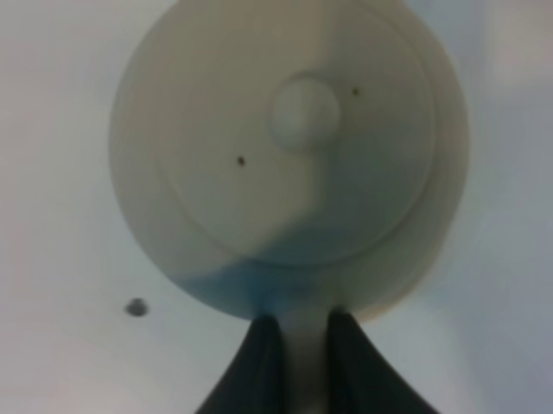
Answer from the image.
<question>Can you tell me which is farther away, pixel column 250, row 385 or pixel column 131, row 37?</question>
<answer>pixel column 131, row 37</answer>
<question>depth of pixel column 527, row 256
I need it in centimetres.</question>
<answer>24.2</answer>
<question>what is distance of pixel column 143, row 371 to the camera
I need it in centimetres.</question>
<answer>22.3</answer>
